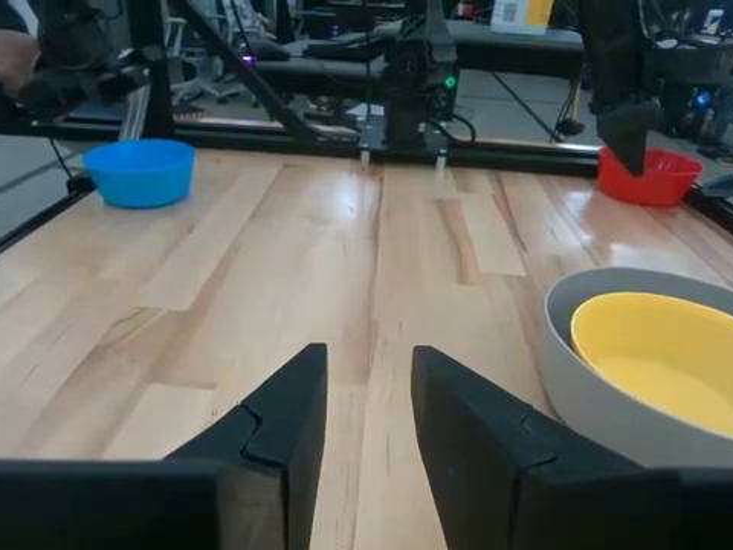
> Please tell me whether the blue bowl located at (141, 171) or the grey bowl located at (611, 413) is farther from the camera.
The blue bowl
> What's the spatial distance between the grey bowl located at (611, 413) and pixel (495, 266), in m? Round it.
Around 0.23 metres
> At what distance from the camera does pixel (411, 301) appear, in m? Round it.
Around 0.40 metres
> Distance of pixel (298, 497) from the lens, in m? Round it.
Around 0.07 metres
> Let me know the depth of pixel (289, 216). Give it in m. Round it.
Around 0.53 metres
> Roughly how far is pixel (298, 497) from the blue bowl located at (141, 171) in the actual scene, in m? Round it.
Around 0.50 metres
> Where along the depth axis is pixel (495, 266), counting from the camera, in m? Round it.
Around 0.47 metres
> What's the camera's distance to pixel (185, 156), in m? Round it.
Around 0.56 metres
